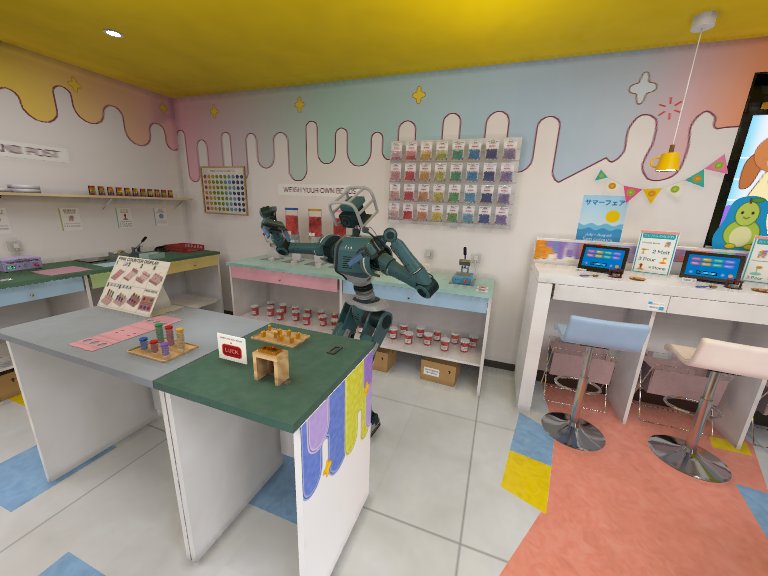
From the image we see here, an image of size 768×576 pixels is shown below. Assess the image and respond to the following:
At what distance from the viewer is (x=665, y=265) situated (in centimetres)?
217.7

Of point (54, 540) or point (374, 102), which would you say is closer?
point (54, 540)

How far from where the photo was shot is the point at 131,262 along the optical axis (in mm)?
1761

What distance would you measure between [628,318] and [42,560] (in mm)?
3550

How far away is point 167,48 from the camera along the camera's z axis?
2.384m

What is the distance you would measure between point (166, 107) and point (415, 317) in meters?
3.636

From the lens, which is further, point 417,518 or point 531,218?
point 531,218

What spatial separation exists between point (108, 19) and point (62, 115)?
1.269 m

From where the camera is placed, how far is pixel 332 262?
1.915 meters

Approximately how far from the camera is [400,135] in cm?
281.1

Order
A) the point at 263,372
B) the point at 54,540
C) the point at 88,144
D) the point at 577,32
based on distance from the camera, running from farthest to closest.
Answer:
the point at 88,144 > the point at 577,32 > the point at 54,540 > the point at 263,372

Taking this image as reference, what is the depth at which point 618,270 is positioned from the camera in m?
2.066

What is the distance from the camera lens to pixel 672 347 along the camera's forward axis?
6.382ft

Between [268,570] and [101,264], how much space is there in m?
2.856

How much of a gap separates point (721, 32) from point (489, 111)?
1.359 m

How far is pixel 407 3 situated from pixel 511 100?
113.1 cm

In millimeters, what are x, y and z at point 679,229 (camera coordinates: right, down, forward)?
(2152, -426, 2285)

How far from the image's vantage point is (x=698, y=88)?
6.836ft

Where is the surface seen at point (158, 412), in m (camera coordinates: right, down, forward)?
(-1.580, 0.872, 2.198)

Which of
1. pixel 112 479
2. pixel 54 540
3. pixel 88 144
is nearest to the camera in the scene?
pixel 54 540

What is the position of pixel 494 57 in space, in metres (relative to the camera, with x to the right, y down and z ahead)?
(0.821, -1.712, 2.330)

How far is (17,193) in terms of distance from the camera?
7.865 ft
